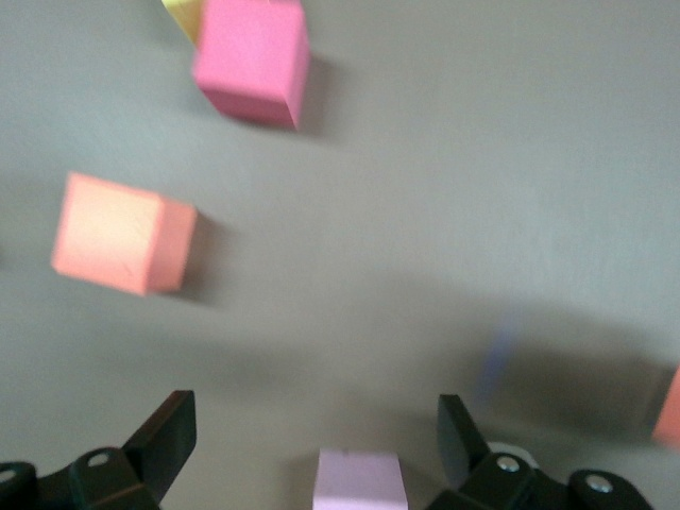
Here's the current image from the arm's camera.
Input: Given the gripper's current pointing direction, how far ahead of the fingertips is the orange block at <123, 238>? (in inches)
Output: About 3.7 inches.
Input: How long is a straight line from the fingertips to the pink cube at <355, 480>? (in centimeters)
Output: The fingertips are 13.8 centimeters from the pink cube at <355, 480>.
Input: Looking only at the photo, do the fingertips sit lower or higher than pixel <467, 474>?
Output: The fingertips are higher in the photo.
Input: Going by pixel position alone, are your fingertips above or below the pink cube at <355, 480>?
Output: In the photo, the fingertips are above the pink cube at <355, 480>.
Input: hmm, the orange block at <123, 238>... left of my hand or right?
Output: It's left for the orange block at <123, 238>.
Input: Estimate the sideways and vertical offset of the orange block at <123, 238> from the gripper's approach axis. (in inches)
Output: Aligning the claw with the orange block at <123, 238> in gripper coordinates takes 5.0 inches left and 2.6 inches up.
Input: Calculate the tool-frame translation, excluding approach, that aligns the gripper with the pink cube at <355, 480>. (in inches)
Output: In the end effector's frame, pointing the fingers straight at the pink cube at <355, 480> calls for a shift of 0.7 inches right and 3.7 inches down.
